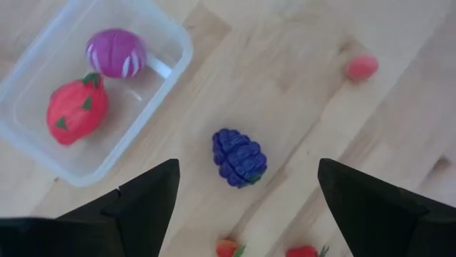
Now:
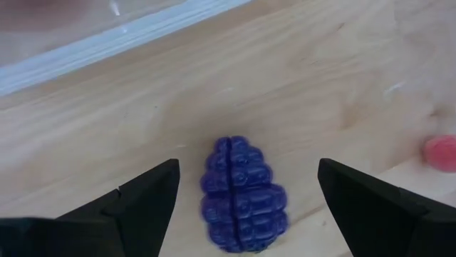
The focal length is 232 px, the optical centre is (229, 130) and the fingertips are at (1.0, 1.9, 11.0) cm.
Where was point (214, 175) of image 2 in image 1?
[216, 153]
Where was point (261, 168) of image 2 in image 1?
[237, 137]
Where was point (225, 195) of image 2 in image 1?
[224, 159]
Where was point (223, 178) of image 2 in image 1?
[220, 152]
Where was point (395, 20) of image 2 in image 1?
[278, 16]
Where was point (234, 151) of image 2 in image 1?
[221, 137]
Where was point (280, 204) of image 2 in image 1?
[256, 150]
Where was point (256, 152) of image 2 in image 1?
[234, 132]
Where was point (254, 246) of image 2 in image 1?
[248, 175]
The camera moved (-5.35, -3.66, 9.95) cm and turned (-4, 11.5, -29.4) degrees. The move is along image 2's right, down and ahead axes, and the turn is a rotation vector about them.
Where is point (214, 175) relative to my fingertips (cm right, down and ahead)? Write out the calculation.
Match in image 1: (216, 153)
Lens distortion: small
Corrected for the turn = (216, 153) rotated by (4, -11.5, 29.4) degrees = (164, 116)
Shift in y = 116 − 175 = -59 px
Pixels from centre = 116 − 130 = -14 px
Depth = (focal length × move down − pixels from centre × move ahead) / shift = (232 × (-3.66) − (-14) × 9.95) / (-59) = (-849.12 − (-139.3)) / (-59) = -709.82 / (-59) = 12.0 cm
Right of the camera = (x − centre x) × depth / focal length = (214 − 229) × 12.0 / 232 = -0.8 cm
Down from the camera = (y − centre y) × depth / focal length = (175 − 130) × 12.0 / 232 = 2.3 cm
Offset = (right, down, depth) − fingertips = (-0.8, 2.3, 12.0) − (1.0, 1.9, 11.0) = (-1.8, 0.4, 1.0) cm
Between the fingers? maybe
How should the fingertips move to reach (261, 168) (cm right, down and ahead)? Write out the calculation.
Match in image 1: (237, 137)
Lens distortion: small
Corrected for the turn = (237, 137) rotated by (4, -11.5, 29.4) degrees = (192, 113)
Shift in x = 192 − 261 = -69 px
Pixels from centre = 192 − 229 = -37 px
Depth = (focal length × move right − pixels from centre × move ahead) / shift = (232 × (-5.35) − (-37) × 9.95) / (-69) = (-1241.2 − (-368.15)) / (-69) = -873.05 / (-69) = 12.7 cm
Right of the camera = (x − centre x) × depth / focal length = (261 − 229) × 12.7 / 232 = 1.8 cm
Down from the camera = (y − centre y) × depth / focal length = (168 − 130) × 12.7 / 232 = 2.1 cm
Offset = (right, down, depth) − fingertips = (1.8, 2.1, 12.7) − (1.0, 1.9, 11.0) = (0.8, 0.2, 1.7) cm
Between the fingers? maybe
